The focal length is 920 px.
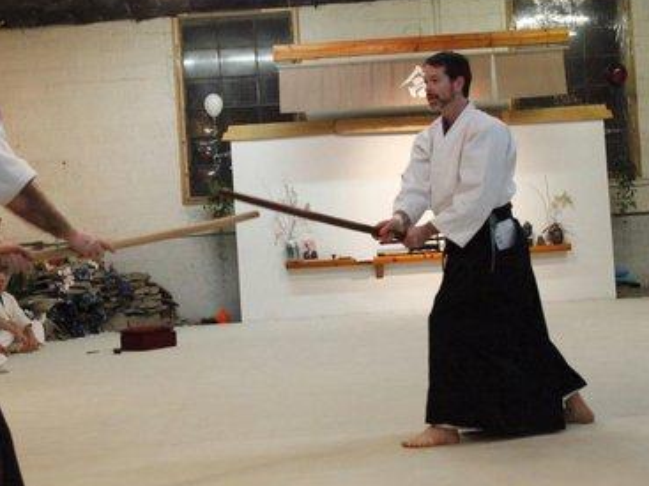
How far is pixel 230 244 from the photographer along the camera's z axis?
10.9 metres

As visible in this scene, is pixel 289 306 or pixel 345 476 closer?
pixel 345 476

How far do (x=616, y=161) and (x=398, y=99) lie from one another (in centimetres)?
304

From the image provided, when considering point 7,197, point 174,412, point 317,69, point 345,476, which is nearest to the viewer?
point 7,197

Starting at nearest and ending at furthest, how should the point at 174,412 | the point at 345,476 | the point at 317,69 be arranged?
the point at 345,476 → the point at 174,412 → the point at 317,69

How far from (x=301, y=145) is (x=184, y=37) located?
222 centimetres

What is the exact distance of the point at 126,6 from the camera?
10482 millimetres

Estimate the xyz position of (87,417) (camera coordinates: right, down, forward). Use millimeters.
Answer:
(-1096, 810, 4214)

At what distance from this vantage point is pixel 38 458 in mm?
3373

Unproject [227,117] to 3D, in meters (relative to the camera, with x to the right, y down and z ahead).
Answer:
(-1.16, -1.50, 10.93)

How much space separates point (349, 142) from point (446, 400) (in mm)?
7198

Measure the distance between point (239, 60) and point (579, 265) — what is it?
15.0 ft

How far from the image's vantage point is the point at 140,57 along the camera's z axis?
10.8 metres

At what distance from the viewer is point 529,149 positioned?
10252 millimetres

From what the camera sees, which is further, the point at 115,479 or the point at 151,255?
the point at 151,255

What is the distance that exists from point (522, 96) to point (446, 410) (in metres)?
7.36

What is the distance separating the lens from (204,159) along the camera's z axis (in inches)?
430

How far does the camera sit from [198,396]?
4673 mm

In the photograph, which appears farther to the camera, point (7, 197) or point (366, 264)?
point (366, 264)

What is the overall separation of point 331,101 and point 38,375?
15.9ft

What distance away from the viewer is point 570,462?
9.12 ft

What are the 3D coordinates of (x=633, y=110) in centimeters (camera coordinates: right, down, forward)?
(368, -158, 1117)

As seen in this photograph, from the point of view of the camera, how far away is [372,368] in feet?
17.7
